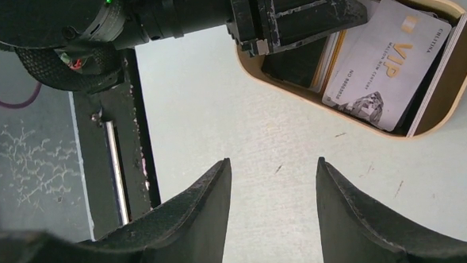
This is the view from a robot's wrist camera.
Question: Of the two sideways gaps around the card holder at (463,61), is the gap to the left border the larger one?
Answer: yes

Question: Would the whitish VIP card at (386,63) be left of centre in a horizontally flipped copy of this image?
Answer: yes

